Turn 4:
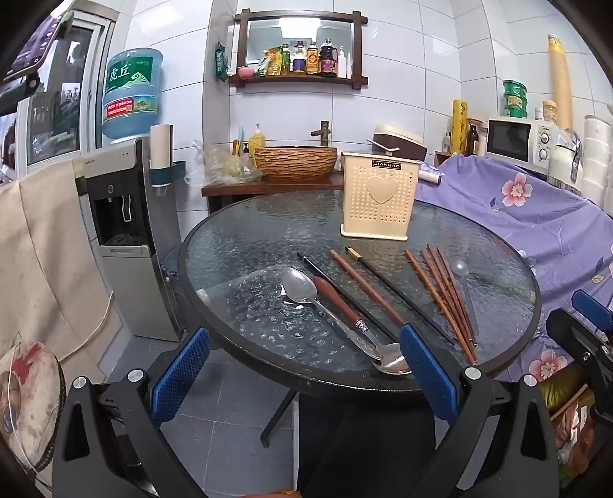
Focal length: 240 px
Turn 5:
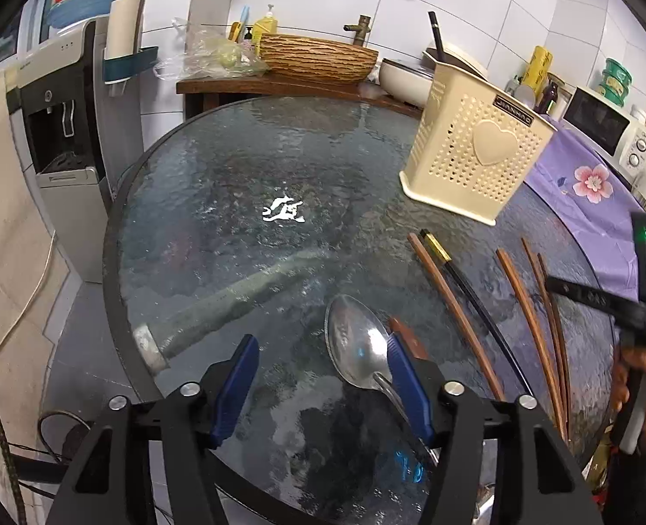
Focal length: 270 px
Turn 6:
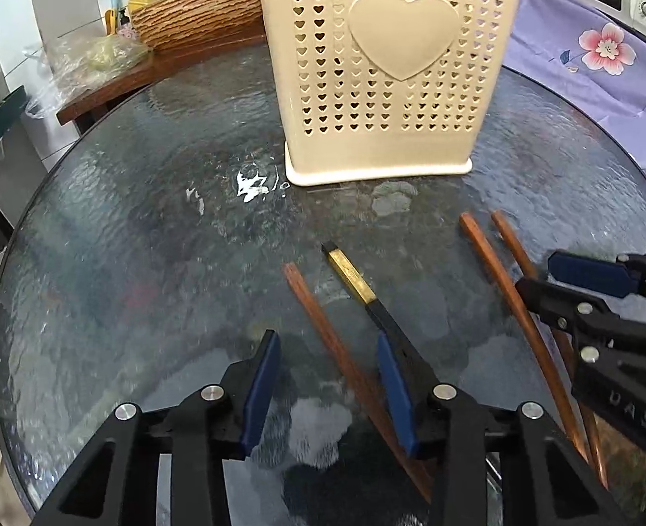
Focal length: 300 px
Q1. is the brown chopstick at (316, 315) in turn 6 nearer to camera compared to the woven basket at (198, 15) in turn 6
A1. yep

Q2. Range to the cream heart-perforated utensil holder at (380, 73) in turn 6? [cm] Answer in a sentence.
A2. The cream heart-perforated utensil holder at (380, 73) in turn 6 has a depth from the camera of 13.2 cm.

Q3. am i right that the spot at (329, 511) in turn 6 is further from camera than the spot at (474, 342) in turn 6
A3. nope

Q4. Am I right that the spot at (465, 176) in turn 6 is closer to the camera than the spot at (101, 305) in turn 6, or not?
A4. nope

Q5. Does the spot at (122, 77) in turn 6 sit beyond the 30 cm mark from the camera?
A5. yep

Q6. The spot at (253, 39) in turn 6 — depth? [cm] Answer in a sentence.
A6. The z-distance from the camera to the spot at (253, 39) in turn 6 is 48.0 cm.

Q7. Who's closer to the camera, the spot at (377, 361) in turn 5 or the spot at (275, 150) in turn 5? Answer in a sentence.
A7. The spot at (377, 361) in turn 5 and the spot at (275, 150) in turn 5 differ in depth, and the closer of them is the spot at (377, 361) in turn 5.

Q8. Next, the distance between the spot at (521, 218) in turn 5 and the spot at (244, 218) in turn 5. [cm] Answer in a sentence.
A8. The Euclidean distance from the spot at (521, 218) in turn 5 to the spot at (244, 218) in turn 5 measures 41.0 cm.

